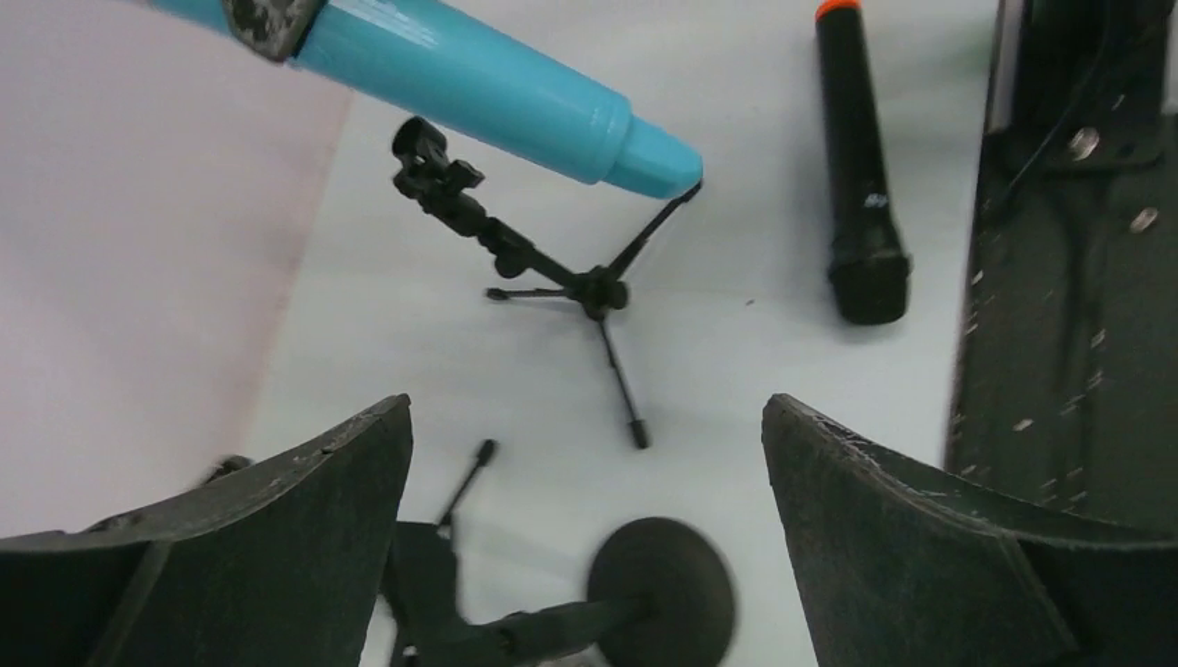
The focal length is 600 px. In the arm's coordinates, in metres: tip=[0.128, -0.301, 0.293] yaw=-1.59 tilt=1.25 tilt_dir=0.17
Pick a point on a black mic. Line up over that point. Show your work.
Black mic: pixel (868, 271)
Spot straight below the gripper: (812, 487)
Gap right in the image ≈ 0.055 m
Gap up in the image ≈ 0.120 m
Image right, in the arm's axes = (cos(yaw), sin(yaw)) = (cos(-1.59), sin(-1.59)) = (-0.019, -1.000)
Image up, in the arm's axes = (-sin(yaw), cos(yaw)) = (1.000, -0.019)
Move = gap right × image right + gap up × image up = 0.055 × (-0.019, -1.000) + 0.120 × (1.000, -0.019) = (0.119, -0.057) m
Target = tip + move = (0.128, -0.301) + (0.119, -0.057) = (0.247, -0.358) m
Distance to move = √(0.119² + (-0.057)²) = 0.132 m
Lined up before the move (within 0.02 m)? 0.132 ≥ 0.02, so no
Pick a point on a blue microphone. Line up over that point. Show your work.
Blue microphone: pixel (403, 49)
Spot straight below the gripper: (812, 487)
Gap right in the image ≈ -0.034 m
Gap up in the image ≈ 0.096 m
Image right, in the arm's axes = (cos(yaw), sin(yaw)) = (cos(-1.59), sin(-1.59)) = (-0.019, -1.000)
Image up, in the arm's axes = (-sin(yaw), cos(yaw)) = (1.000, -0.019)
Move = gap right × image right + gap up × image up = -0.034 × (-0.019, -1.000) + 0.096 × (1.000, -0.019) = (0.097, 0.032) m
Target = tip + move = (0.128, -0.301) + (0.097, 0.032) = (0.225, -0.269) m
Distance to move = √(0.097² + 0.032²) = 0.102 m
Lined up before the move (within 0.02 m)? 0.102 ≥ 0.02, so no
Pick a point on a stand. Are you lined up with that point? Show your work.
Stand: pixel (431, 179)
Spot straight below the gripper: (812, 487)
Gap right in the image ≈ -0.143 m
Gap up in the image ≈ 0.156 m
Image right, in the arm's axes = (cos(yaw), sin(yaw)) = (cos(-1.59), sin(-1.59)) = (-0.019, -1.000)
Image up, in the arm's axes = (-sin(yaw), cos(yaw)) = (1.000, -0.019)
Move = gap right × image right + gap up × image up = -0.143 × (-0.019, -1.000) + 0.156 × (1.000, -0.019) = (0.159, 0.140) m
Target = tip + move = (0.128, -0.301) + (0.159, 0.140) = (0.287, -0.161) m
Distance to move = √(0.159² + 0.140²) = 0.212 m
Lined up (within 0.02 m)? 0.212 ≥ 0.02, so no
